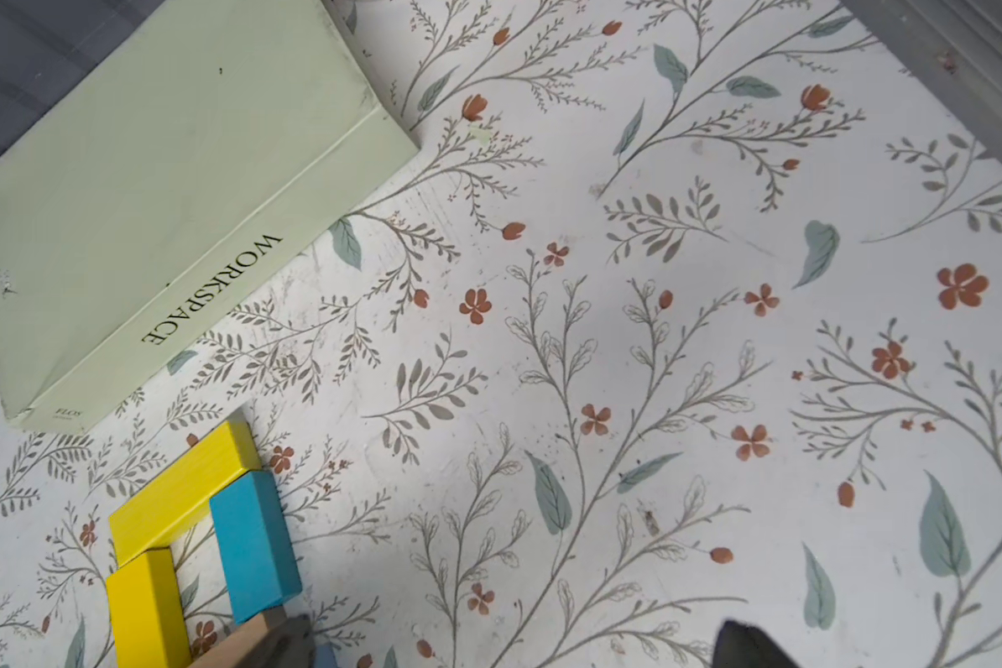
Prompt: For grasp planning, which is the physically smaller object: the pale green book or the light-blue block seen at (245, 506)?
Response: light-blue block

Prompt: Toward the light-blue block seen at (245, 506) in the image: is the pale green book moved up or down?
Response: down

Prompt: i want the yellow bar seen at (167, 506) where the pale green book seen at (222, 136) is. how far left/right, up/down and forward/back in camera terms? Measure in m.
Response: 0.022 right, 0.186 up, 0.013 forward

